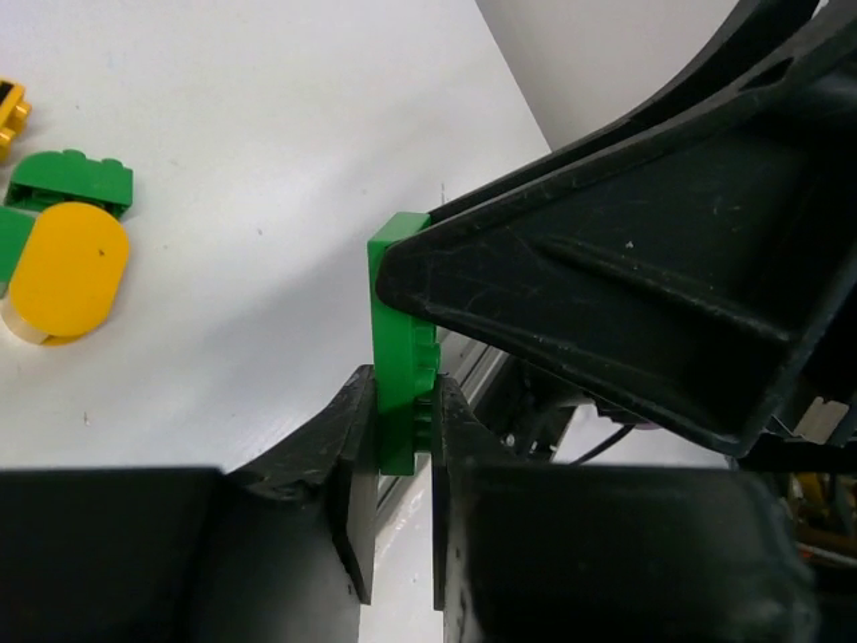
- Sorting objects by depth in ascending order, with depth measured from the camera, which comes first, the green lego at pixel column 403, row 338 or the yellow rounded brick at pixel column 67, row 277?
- The green lego
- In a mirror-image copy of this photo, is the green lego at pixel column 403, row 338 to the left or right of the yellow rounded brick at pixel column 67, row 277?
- Left
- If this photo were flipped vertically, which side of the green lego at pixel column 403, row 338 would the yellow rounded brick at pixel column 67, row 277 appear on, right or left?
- Left
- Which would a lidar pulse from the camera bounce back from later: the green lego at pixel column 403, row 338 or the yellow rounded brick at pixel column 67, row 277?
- The yellow rounded brick
